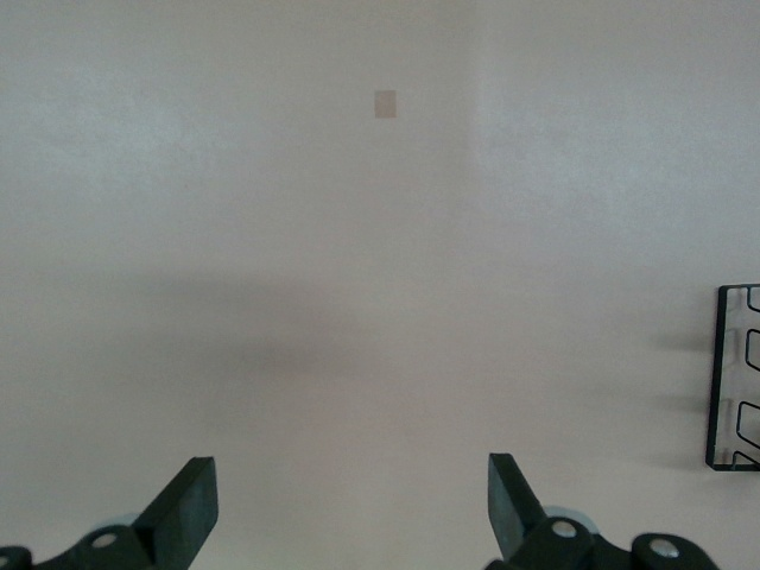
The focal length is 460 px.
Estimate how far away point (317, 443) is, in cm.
58.5
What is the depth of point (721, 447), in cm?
55.4
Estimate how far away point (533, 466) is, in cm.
57.3
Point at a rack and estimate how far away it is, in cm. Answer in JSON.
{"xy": [734, 394], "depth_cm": 54.4}
